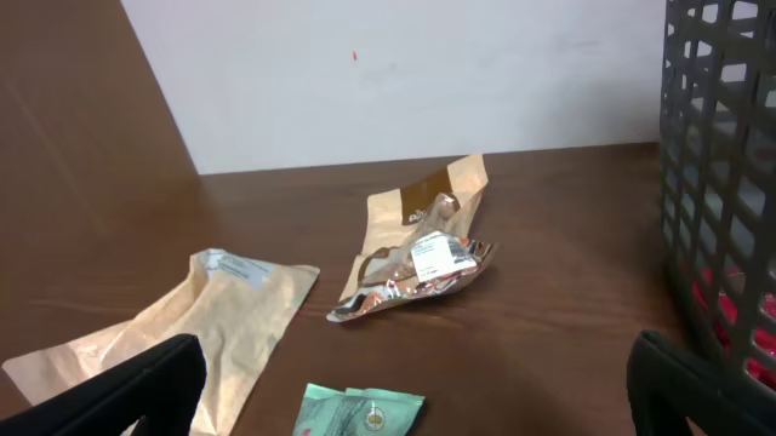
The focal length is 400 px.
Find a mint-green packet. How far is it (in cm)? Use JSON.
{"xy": [357, 412], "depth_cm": 23.2}
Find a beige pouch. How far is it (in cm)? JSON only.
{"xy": [233, 304], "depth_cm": 34.8}
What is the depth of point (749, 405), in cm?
6.0
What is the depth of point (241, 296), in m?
0.356
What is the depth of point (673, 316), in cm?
29.7
